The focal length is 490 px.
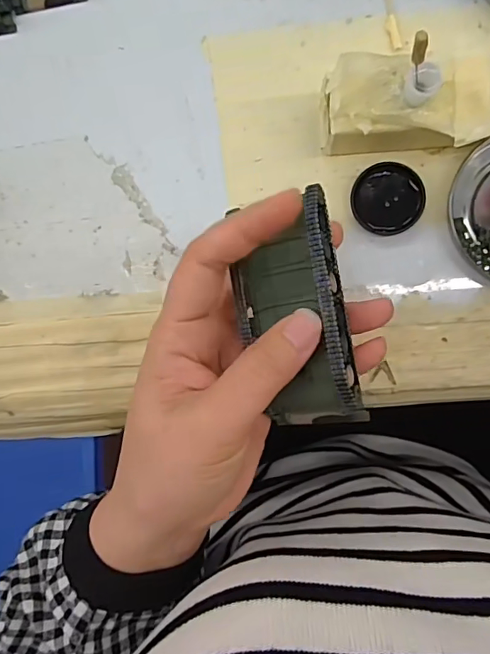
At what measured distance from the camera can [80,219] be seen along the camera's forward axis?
0.270m

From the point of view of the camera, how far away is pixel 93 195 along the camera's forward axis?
268 mm

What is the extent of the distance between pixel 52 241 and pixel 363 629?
0.234 metres

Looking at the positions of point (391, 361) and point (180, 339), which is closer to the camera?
point (180, 339)

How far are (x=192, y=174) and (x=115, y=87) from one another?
6.6 cm

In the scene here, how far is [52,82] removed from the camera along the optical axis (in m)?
0.270

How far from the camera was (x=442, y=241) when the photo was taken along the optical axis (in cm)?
25.1

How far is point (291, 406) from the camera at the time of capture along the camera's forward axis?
8.45 inches

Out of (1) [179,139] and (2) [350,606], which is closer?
(2) [350,606]

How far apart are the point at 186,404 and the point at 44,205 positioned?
0.156m

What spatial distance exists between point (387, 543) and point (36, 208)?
247mm

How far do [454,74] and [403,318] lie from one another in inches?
4.54

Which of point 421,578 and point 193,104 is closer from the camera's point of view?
point 421,578

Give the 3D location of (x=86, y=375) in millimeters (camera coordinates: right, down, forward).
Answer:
(-85, 26, 264)

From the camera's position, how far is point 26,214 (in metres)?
0.273

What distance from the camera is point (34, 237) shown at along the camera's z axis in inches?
10.73

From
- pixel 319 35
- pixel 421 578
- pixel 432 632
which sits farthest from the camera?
pixel 319 35

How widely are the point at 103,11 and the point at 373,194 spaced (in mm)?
182

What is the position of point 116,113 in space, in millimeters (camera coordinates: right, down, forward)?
(-71, -119, 265)

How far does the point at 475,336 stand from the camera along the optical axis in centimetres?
25.2

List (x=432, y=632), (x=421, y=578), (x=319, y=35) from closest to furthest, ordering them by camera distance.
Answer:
(x=432, y=632), (x=421, y=578), (x=319, y=35)

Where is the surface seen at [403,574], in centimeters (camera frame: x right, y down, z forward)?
(6.4, 9.9, 20.7)

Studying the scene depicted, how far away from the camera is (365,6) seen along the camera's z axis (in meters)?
0.251
